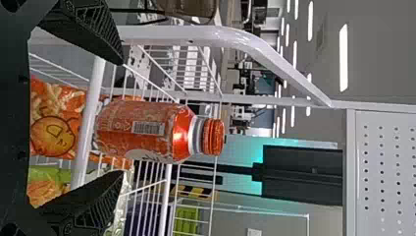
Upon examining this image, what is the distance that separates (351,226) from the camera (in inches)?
14.55

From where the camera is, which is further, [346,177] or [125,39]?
[346,177]

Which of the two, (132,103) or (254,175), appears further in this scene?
(254,175)

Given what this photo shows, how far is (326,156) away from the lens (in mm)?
1261

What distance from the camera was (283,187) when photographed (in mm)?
1297

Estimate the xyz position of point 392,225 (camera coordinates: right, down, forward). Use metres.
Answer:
(0.315, 0.186, 0.361)

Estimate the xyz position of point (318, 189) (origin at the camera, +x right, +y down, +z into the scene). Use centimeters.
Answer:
(66.2, 43.3, 126.8)

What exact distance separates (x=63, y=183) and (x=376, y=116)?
607mm

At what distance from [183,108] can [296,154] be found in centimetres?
124.3

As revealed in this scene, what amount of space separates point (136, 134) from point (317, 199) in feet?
4.551

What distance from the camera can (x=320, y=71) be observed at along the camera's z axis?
5.287 metres

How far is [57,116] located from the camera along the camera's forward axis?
38.7 centimetres

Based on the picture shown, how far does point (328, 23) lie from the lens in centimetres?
511.5

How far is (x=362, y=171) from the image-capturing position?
37.9cm

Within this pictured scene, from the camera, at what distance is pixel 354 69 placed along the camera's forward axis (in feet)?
11.780

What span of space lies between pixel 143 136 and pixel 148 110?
0.027m

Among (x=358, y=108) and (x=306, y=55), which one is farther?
(x=306, y=55)
